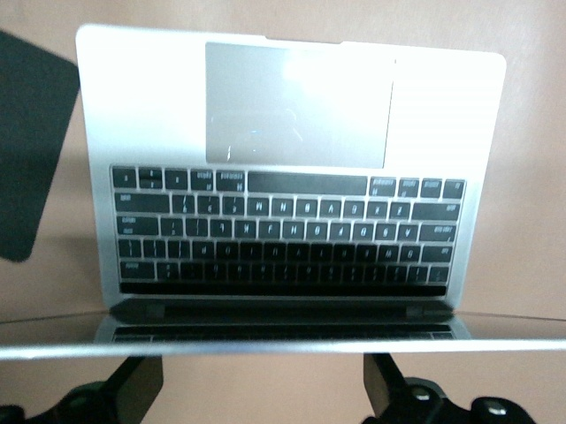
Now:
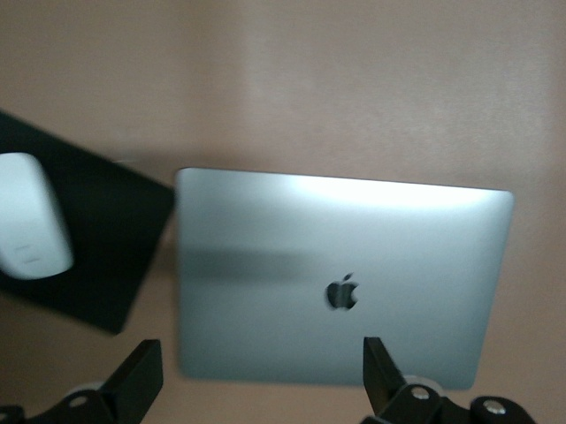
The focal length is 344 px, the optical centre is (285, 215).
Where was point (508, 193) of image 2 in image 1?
[500, 60]
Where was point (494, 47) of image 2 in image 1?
out of view
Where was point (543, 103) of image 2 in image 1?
out of view
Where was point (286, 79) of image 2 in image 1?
out of view
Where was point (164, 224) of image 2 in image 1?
[67, 111]
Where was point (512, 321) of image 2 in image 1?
[505, 228]
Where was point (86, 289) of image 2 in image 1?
out of view
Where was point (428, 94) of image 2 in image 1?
out of view
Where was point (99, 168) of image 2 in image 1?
out of view
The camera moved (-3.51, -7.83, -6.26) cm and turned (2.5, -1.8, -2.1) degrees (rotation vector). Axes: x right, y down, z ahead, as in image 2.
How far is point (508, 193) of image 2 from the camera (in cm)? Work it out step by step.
Same point in image 1: (500, 60)
Lens distortion: small
Without the rotation = (500, 60) rotated by (-2.5, 1.8, 2.1) degrees = (517, 83)
Parallax in y = 83 − 193 = -110 px
Pixels from centre = 83 − 215 = -132 px
Depth = (focal length × move down − pixels from centre × move ahead) ÷ parallax = (344 × (-7.83) − (-132) × (-6.26)) ÷ (-110) = (-2693.52 − 826.32) ÷ (-110) = -3519.84 ÷ (-110) = 32.0 cm
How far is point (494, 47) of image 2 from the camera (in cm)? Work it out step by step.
Same point in image 1: out of view, so can't triangulate
Estimated depth ≈ 29.2 cm
